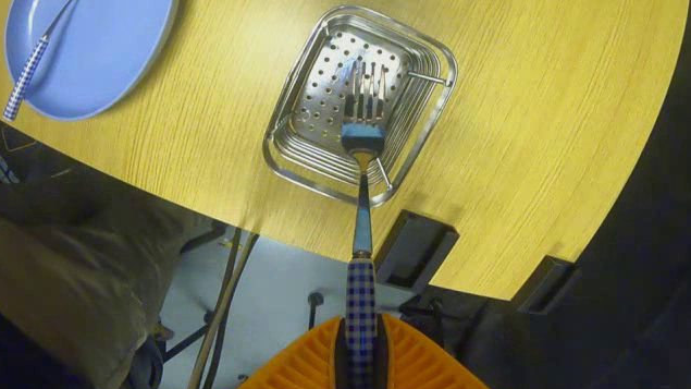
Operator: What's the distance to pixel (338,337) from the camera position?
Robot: Approx. 12.0 centimeters.
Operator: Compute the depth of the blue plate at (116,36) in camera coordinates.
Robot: Approx. 22.8 centimeters.
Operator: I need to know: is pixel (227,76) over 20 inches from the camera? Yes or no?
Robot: No.
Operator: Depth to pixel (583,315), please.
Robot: Approx. 38.1 centimeters.
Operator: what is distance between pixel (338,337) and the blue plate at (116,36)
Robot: Approx. 30.4 centimeters.
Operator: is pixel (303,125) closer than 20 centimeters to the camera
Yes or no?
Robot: No.
